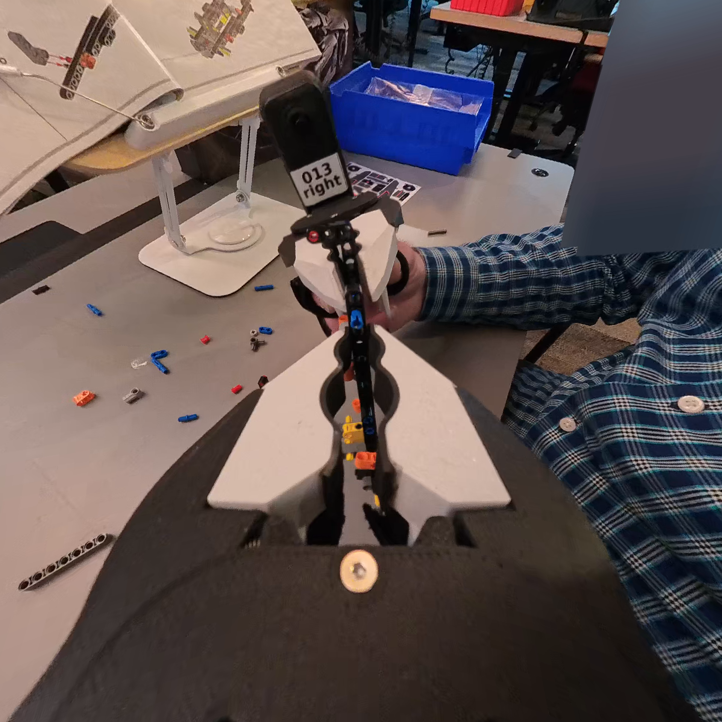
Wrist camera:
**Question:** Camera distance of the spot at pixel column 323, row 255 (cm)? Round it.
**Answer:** 18

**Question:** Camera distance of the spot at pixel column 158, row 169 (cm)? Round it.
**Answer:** 32

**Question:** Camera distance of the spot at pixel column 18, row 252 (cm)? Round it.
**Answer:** 42

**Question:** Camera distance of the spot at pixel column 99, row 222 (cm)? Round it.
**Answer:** 47

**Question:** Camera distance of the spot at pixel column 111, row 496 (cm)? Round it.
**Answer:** 25

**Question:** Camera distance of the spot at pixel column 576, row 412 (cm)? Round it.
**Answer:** 23

